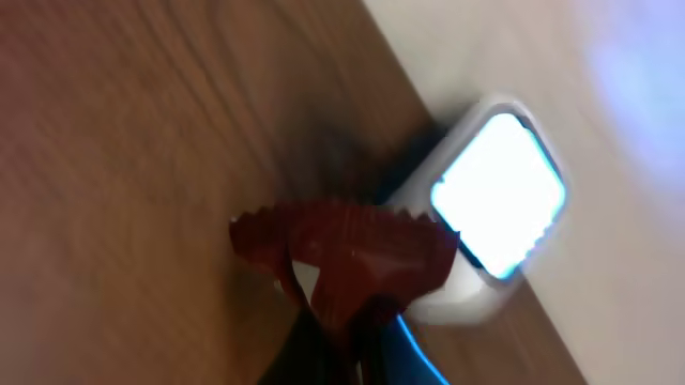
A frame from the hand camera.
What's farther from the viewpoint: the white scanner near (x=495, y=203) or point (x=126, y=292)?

The white scanner near (x=495, y=203)

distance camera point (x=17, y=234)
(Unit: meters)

Approximately 0.136m

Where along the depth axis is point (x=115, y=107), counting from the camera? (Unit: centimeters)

Approximately 16.0cm

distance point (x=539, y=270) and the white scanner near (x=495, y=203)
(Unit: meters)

Approximately 0.181m

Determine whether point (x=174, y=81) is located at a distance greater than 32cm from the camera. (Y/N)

N

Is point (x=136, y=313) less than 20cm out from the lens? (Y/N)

Y

